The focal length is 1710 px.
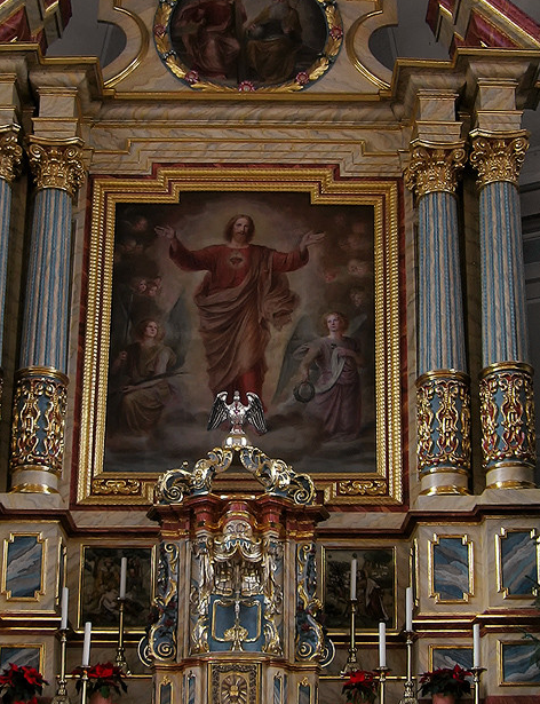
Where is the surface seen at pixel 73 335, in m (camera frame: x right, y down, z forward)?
(-1.57, -0.13, 13.70)

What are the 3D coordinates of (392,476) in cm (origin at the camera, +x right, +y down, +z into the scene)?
(95, 96, 1324)

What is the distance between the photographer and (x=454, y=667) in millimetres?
11613

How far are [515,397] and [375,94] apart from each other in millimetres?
3135

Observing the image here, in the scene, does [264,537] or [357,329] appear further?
[357,329]

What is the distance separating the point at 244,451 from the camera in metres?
12.0

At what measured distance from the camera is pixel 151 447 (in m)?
13.4

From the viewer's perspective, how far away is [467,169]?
46.7 feet

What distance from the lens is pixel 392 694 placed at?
12.4 meters

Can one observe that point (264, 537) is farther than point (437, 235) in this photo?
No

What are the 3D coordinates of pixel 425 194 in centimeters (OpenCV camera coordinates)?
(126, -128, 1389)

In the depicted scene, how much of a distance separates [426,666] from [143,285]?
398 cm

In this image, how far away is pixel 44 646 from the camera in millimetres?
12131

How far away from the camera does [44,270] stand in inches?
532

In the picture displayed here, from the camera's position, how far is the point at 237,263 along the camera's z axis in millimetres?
14129

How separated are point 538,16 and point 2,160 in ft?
17.0

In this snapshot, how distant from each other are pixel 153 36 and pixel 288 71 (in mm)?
1211

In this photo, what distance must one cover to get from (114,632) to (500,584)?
2.84 meters

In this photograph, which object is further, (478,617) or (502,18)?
(502,18)

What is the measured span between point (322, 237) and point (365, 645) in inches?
139

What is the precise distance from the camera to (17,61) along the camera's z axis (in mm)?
14020
